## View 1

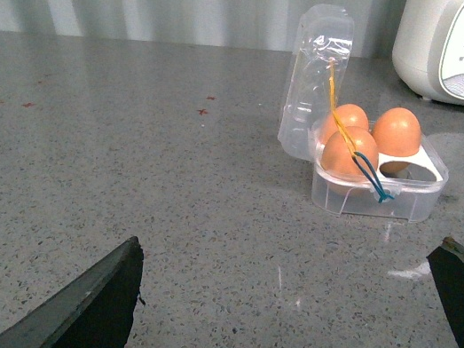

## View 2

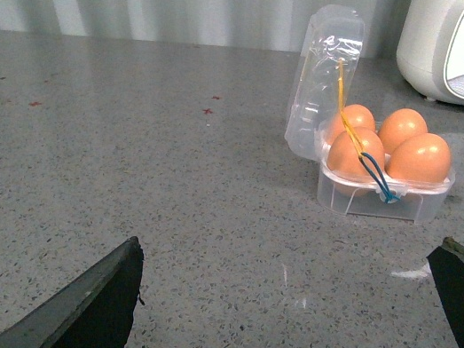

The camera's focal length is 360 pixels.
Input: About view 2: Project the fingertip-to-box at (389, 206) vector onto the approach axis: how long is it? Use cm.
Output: 13.9 cm
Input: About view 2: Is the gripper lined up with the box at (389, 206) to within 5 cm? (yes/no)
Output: No
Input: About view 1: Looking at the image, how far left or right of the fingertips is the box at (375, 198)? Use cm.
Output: 7.8 cm right
